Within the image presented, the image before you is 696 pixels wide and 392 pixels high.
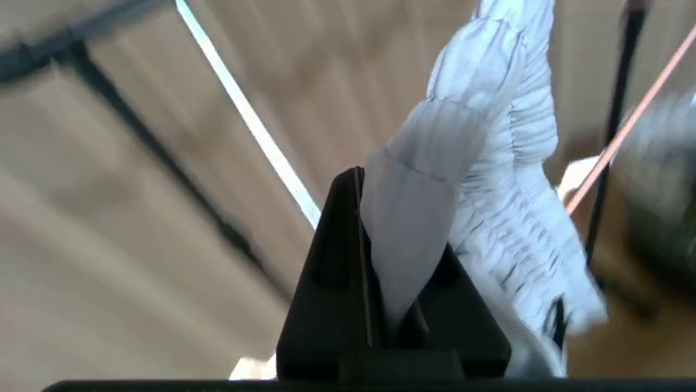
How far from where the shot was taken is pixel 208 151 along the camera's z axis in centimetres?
63.2

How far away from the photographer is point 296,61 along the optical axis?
620 mm

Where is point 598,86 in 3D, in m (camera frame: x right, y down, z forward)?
(0.691, -0.291, 0.952)

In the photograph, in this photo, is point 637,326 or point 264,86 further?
point 637,326

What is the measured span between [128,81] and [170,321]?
57.0 cm

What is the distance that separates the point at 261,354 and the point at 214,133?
73.7 cm

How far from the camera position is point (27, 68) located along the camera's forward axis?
0.472 meters

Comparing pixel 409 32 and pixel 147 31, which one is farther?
pixel 409 32

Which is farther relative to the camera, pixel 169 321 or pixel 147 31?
pixel 169 321

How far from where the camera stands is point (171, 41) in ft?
1.645

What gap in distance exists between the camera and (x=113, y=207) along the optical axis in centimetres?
62.6

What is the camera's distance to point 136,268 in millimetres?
720

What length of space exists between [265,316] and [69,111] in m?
0.663

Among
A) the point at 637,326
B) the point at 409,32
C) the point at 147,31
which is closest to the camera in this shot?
the point at 147,31

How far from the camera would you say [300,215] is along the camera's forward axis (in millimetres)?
789

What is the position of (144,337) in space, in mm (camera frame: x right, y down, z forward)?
(-479, 343, 836)

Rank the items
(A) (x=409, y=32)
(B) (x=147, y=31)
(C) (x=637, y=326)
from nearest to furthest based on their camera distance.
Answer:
(B) (x=147, y=31) < (A) (x=409, y=32) < (C) (x=637, y=326)

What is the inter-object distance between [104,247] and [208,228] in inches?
7.40

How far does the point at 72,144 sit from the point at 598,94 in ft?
3.992

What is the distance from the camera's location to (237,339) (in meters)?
0.977

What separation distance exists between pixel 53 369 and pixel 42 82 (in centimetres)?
64.2

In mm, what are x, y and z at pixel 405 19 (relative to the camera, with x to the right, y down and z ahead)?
(112, -324, 654)

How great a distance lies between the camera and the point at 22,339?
2.281 feet
